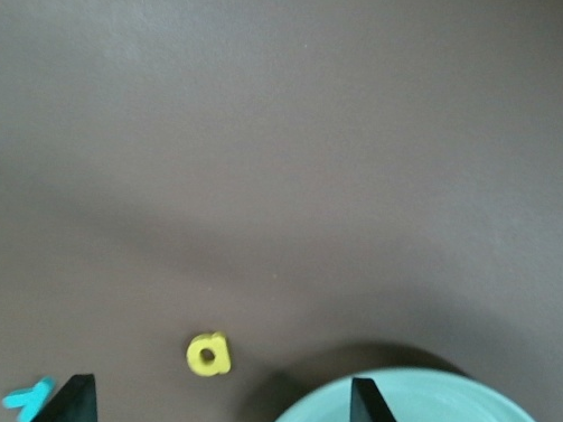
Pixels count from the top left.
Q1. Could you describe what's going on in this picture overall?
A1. The view looks down on a plain grey-brown surface that is mostly empty. Near the bottom are a small yellow letter, part of a light blue piece and part of a pale mint-green round dish. Two dark gripper tips poke in from the bottom edge.

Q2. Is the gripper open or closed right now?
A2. The gripper is open, with a wide gap between its two dark tips.

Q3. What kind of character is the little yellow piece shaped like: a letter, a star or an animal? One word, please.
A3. Letter

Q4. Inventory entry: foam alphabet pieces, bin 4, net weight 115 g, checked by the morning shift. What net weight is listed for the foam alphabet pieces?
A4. The listed net weight is 115 g.

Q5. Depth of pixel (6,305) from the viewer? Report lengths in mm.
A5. 261 millimetres

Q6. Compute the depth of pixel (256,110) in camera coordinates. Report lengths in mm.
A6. 249 millimetres

